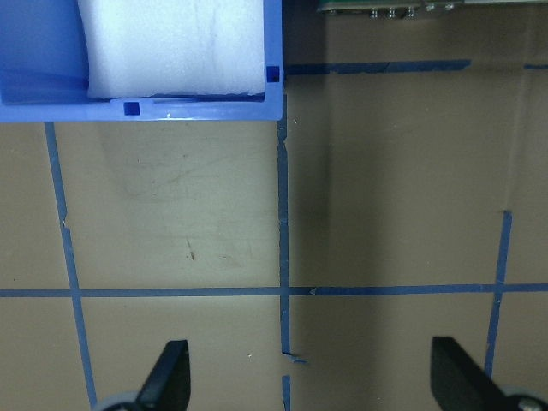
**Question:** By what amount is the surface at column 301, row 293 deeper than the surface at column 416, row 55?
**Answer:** approx. 6.8 centimeters

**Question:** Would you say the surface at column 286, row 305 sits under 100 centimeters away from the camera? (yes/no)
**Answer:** yes

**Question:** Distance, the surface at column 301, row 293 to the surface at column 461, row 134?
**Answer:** approx. 23.7 centimeters

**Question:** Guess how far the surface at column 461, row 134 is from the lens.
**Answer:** approx. 39.7 centimeters

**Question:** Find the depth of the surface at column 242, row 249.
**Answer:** approx. 43.5 centimeters

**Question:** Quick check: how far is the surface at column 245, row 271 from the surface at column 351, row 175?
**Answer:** approx. 15.7 centimeters

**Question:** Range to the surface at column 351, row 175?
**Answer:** approx. 41.1 centimeters

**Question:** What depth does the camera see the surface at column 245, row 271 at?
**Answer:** approx. 44.1 centimeters

